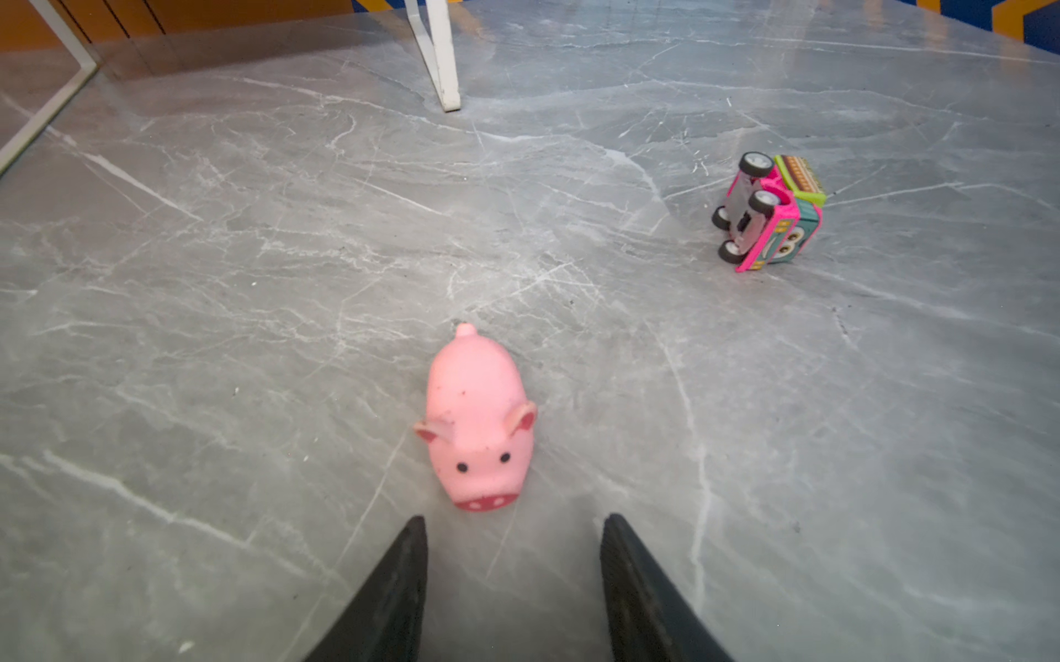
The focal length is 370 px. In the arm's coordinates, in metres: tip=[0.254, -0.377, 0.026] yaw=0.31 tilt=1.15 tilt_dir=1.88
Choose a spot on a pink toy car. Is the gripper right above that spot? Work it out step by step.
Pink toy car: pixel (769, 212)
Where the gripper would land: (513, 548)
Error right in the image ≈ 0.100 m
Error up in the image ≈ 0.101 m
Image right, in the arm's axes = (cos(yaw), sin(yaw)) = (cos(0.31), sin(0.31)) = (0.952, 0.305)
Image up, in the arm's axes = (-sin(yaw), cos(yaw)) = (-0.305, 0.952)
Move = error right · image right + error up · image up = 0.100 · (0.952, 0.305) + 0.101 · (-0.305, 0.952) = (0.064, 0.127) m
New position = tip + move = (0.254, -0.377) + (0.064, 0.127) = (0.318, -0.250) m
Distance to move = √(0.064² + 0.127²) = 0.142 m
Lined up (within 0.02 m)? 0.142 ≥ 0.02, so no
